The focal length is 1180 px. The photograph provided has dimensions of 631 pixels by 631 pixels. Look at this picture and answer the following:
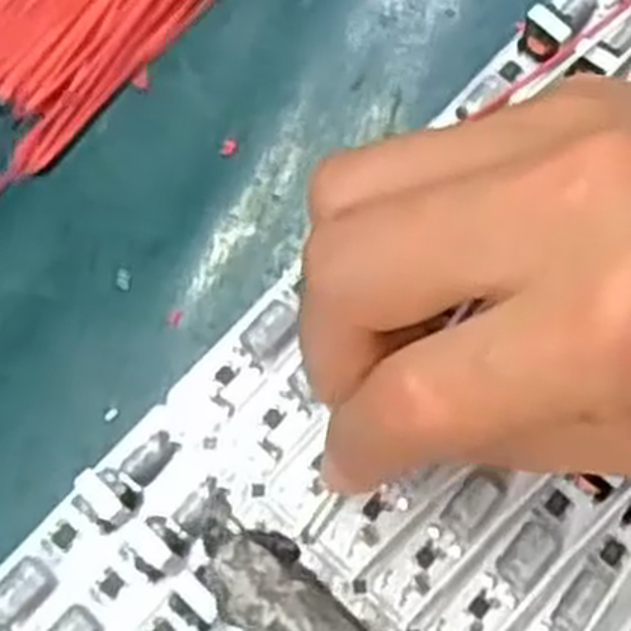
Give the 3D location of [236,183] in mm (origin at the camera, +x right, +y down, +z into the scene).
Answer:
(-19, -32, 285)

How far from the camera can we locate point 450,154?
8.35 inches

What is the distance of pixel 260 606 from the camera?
0.178m

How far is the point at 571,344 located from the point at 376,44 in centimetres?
13.5

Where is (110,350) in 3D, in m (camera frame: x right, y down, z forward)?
(-0.047, 0.008, 0.274)

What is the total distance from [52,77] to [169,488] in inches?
4.09

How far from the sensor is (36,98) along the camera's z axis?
28.7cm

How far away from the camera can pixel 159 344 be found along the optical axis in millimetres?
275

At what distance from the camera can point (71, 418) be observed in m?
0.271

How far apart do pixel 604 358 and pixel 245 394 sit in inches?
4.22

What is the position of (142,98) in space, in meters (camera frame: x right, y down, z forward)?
(-0.043, -0.054, 0.291)

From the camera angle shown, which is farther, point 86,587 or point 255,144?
point 255,144

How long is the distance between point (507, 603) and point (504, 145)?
101 mm

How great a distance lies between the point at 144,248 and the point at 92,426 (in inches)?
1.68

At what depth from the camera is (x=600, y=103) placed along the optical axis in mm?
207

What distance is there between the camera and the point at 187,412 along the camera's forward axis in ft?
0.880

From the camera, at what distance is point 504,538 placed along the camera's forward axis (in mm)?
255

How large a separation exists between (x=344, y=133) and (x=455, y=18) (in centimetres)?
4.3

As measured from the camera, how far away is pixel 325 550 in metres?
0.258
